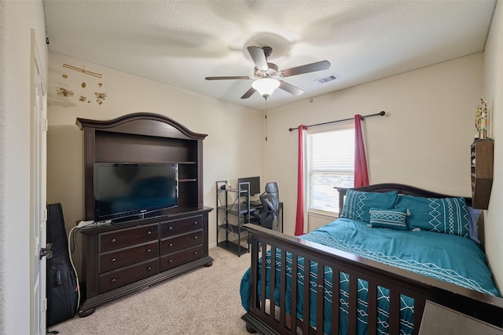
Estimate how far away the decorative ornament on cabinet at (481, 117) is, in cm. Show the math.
Edges: (481, 97), (481, 138)
Actual size: about 32.9 cm
Size in pixels = 138 - 97 = 41 px
Focal length: about 210 px
Depth = focal length * actual size / size in pixels = 210 * 32.9 / 41 = 168.5 cm
